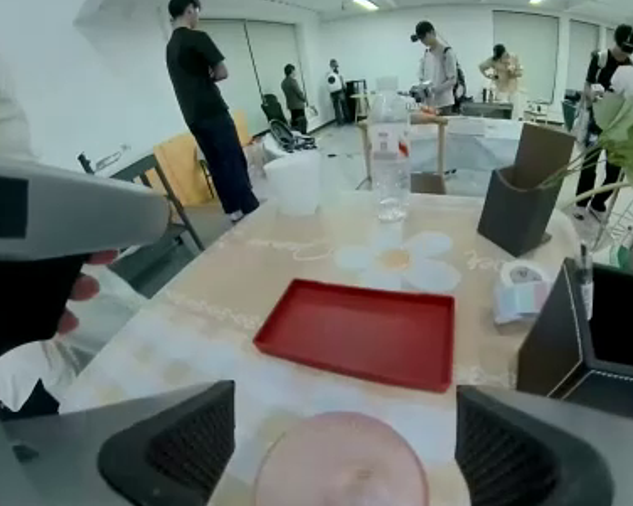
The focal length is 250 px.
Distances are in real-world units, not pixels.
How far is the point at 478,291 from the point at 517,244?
9.6cm

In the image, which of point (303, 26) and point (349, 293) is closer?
point (349, 293)

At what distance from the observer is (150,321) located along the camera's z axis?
336mm

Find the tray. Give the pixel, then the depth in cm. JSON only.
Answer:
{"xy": [356, 332], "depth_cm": 25.2}

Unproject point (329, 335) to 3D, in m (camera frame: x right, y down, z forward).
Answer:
(0.012, 0.086, 0.256)

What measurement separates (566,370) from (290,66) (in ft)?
15.751

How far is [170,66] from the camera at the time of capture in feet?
3.929

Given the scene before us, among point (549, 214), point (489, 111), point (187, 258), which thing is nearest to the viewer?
point (549, 214)

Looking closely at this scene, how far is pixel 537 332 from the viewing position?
147 mm

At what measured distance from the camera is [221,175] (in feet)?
5.174

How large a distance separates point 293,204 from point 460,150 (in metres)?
1.569

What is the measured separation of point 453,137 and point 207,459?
1908mm

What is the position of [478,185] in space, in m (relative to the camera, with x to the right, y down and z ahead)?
(1.581, -0.677, 2.161)

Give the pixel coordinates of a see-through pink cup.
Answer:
(337, 493)

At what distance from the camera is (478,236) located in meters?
0.331

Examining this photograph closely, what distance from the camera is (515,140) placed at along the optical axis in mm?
1275

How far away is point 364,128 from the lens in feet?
3.456

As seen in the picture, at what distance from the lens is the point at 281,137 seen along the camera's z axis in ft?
11.342

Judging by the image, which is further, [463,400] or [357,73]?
[357,73]
